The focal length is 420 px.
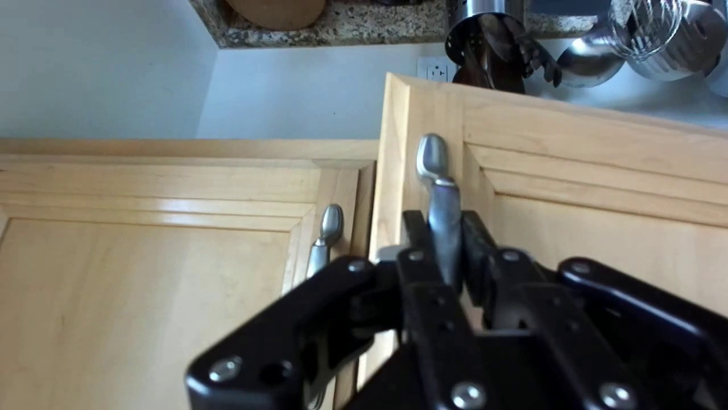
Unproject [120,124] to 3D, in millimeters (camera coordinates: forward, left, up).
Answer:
(564, 333, 110)

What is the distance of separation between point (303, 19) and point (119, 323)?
1.990 ft

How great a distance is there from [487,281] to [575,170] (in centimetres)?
10.3

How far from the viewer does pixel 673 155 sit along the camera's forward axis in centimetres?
20.7

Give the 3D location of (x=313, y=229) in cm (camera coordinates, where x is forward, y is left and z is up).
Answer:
(28.4, 3.6, -1.6)

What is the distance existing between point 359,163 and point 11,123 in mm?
375

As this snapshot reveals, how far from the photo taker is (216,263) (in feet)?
0.97

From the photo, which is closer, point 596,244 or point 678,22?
point 596,244

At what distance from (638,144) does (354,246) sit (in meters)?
0.17

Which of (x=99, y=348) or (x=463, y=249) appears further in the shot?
(x=99, y=348)

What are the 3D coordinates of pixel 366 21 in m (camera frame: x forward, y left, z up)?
(0.750, 0.000, 0.332)

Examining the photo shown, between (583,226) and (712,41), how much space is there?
450 mm

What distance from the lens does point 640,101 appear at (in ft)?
2.08

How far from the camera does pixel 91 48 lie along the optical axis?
51.3cm

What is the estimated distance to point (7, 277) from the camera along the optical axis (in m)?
0.32

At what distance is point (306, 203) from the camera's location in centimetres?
29.2

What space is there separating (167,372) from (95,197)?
0.15 meters

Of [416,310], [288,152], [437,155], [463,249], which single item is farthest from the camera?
[288,152]

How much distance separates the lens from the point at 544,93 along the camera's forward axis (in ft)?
2.19

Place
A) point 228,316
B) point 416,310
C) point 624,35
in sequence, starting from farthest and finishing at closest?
point 624,35 → point 228,316 → point 416,310

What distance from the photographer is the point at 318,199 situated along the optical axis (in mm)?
291

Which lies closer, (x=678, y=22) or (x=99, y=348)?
(x=99, y=348)

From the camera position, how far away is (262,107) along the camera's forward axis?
74.4 cm
